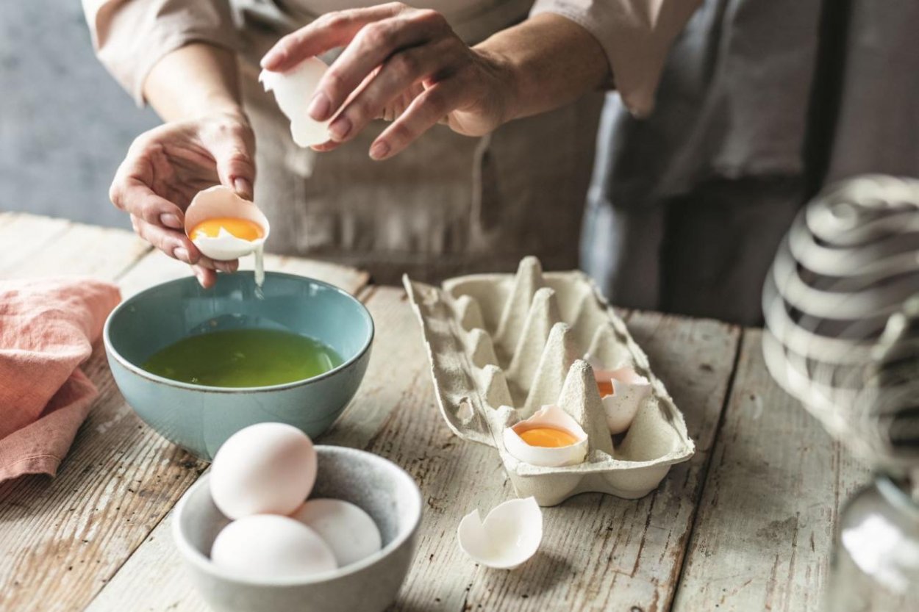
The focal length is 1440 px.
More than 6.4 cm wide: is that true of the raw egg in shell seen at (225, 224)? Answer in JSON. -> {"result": false}
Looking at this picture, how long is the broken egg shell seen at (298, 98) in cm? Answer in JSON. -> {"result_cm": 4.8}
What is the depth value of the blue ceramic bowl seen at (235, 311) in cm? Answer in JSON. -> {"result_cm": 90.2}
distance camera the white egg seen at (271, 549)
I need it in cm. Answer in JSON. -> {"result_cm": 66.9}
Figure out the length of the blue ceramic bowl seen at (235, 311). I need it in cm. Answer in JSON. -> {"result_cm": 15.5}
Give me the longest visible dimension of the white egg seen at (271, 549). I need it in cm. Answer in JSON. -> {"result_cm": 5.7}
